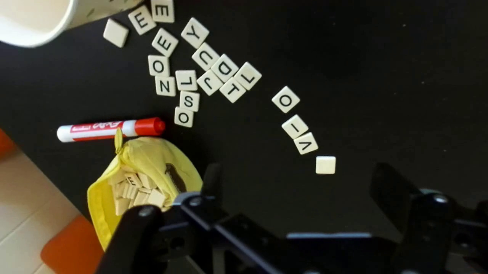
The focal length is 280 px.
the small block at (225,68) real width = 19 millimetres.
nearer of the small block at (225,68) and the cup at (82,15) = The cup.
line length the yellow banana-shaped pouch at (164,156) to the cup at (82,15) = 147 millimetres.
